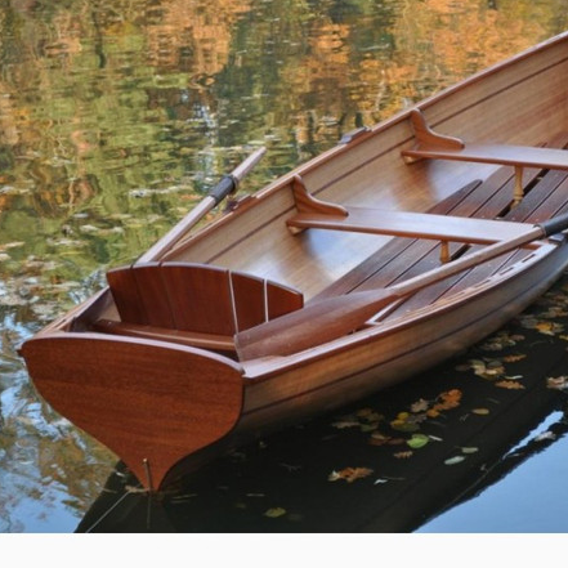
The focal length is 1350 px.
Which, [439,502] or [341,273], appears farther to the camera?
[341,273]

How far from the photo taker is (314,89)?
1008cm

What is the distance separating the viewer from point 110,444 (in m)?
4.60

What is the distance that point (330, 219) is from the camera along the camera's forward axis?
6.03 meters

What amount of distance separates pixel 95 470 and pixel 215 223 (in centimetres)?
126

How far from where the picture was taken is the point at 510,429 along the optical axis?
5.10 m

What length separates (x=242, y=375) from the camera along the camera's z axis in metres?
4.26

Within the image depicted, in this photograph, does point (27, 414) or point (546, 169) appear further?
point (546, 169)

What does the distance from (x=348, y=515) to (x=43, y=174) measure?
4.39 metres

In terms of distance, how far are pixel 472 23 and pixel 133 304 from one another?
312 inches

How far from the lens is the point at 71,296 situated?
6.34 meters

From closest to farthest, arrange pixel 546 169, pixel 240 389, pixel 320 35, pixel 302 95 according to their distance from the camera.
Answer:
pixel 240 389 < pixel 546 169 < pixel 302 95 < pixel 320 35

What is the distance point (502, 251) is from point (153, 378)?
1673 mm

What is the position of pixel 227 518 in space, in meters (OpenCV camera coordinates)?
(-0.19, 0.79, 4.56)

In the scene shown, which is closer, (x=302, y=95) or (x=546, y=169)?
(x=546, y=169)

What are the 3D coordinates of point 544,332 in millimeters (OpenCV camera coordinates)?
(1126, 212, 5827)

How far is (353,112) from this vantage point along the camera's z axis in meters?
9.47

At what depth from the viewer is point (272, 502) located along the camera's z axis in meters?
4.64

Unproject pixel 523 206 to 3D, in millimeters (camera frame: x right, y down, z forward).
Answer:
(1233, -397, 6916)

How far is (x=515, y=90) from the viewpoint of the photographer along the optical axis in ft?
25.5

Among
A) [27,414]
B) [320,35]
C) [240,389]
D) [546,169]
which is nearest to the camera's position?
[240,389]

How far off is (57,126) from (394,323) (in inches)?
202

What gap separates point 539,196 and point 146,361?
3303 mm
